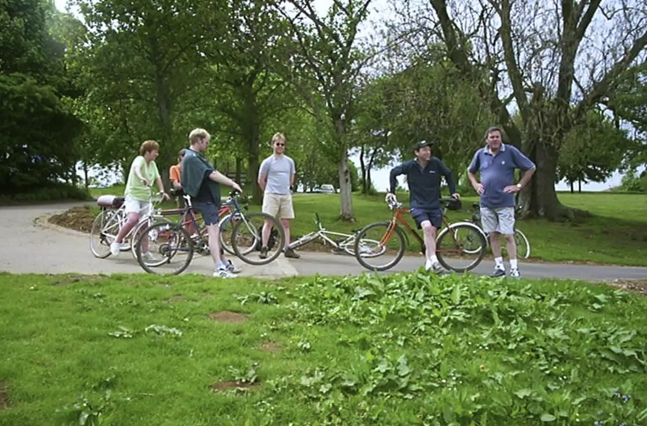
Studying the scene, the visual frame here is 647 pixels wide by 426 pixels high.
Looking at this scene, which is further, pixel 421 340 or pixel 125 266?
pixel 125 266

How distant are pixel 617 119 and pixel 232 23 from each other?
1521cm

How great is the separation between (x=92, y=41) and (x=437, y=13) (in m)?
11.9

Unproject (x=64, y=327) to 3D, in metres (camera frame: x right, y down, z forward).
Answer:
(-2.11, 0.93, 4.66)

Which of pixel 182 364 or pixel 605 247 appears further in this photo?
pixel 605 247

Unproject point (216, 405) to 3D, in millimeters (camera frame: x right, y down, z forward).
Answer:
(-621, 1117, 3320)

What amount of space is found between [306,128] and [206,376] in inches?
922

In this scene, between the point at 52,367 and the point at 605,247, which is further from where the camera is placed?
the point at 605,247

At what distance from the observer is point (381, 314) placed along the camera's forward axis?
5.20 m

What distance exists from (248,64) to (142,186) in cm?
1526

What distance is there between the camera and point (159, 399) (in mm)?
3387

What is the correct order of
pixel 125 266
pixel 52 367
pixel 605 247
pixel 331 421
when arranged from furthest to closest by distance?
pixel 605 247, pixel 125 266, pixel 52 367, pixel 331 421

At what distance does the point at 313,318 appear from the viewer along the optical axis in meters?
5.20

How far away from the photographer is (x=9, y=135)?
2441cm

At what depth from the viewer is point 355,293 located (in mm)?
6070

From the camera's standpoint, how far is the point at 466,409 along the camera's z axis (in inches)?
127

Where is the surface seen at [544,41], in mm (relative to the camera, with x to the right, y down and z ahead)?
(6476, -5004, 16734)

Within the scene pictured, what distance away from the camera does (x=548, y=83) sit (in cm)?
1745

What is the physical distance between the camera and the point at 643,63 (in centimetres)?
1839

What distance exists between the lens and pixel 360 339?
4512 mm

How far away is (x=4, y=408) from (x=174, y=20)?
18360mm

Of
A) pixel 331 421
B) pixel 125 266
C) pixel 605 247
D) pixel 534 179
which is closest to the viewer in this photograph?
pixel 331 421

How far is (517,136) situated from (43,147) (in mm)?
20346
